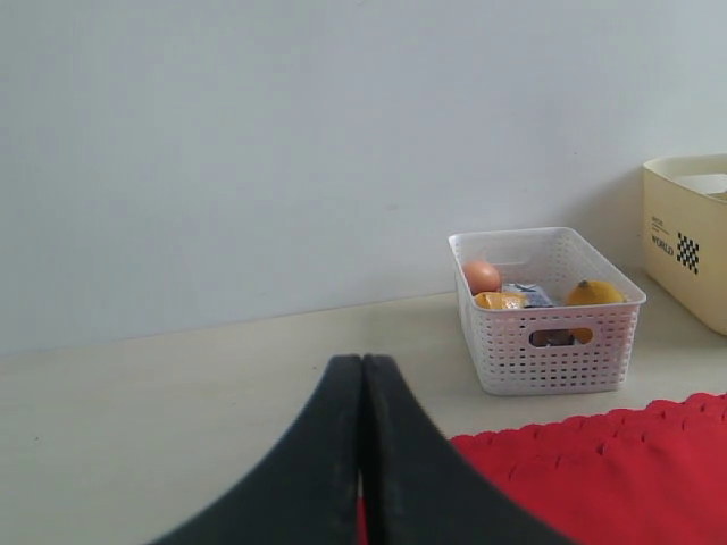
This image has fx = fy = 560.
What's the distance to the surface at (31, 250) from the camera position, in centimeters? roughly 57.4 cm
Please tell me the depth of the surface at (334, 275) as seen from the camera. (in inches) roughly 24.6 in
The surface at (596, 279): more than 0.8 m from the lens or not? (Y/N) N
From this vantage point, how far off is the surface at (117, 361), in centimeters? roughly 58.3 cm
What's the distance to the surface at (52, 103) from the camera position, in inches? roughly 20.7 in
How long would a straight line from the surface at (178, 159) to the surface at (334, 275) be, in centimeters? roughly 20.4 cm
